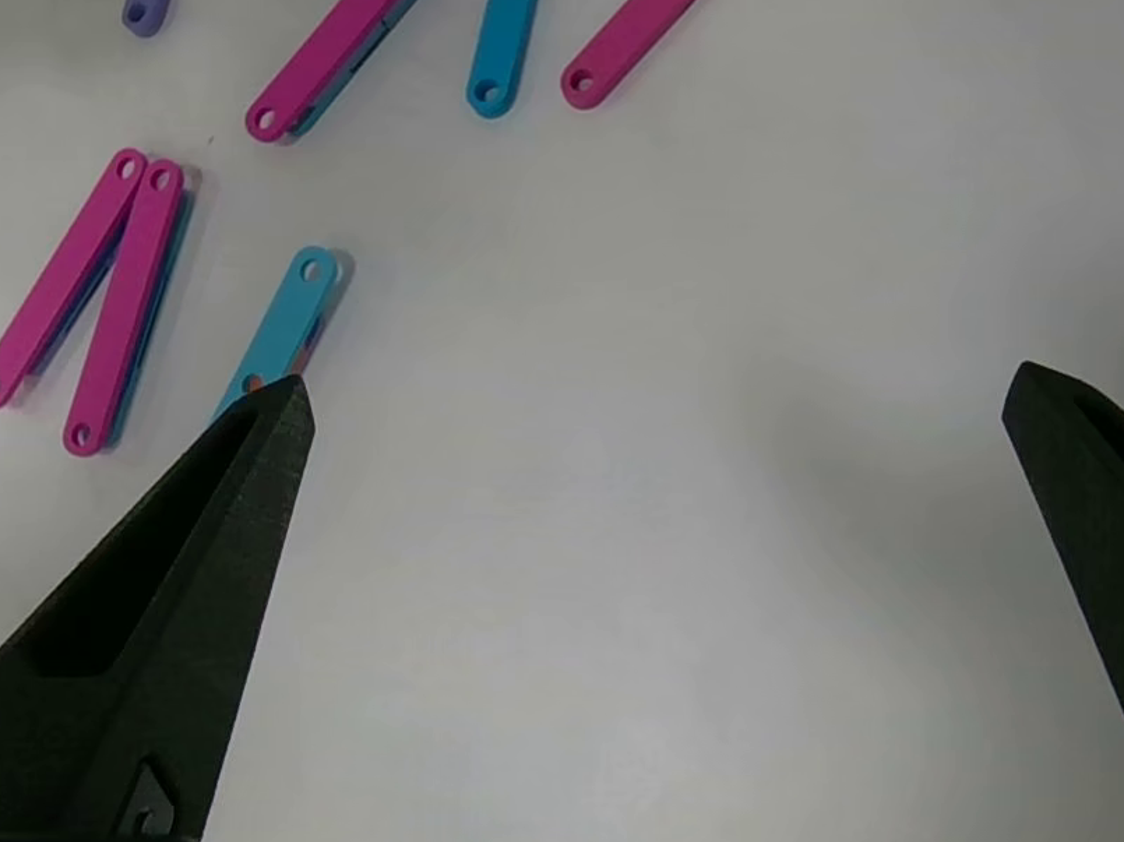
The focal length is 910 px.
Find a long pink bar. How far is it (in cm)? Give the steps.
Position in the image: (138, 263)
Endpoints: (78, 454), (171, 162)
Size in the image = √((171 - 78)² + (454 - 162)²) = 306 px
Physical size ≈ 12.8 cm
Depth = focal length × physical size / size in the image = 910 × 12.8 / 306 = 38.1 cm
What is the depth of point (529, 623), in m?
0.31
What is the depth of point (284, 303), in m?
0.35
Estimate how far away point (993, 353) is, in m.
0.29
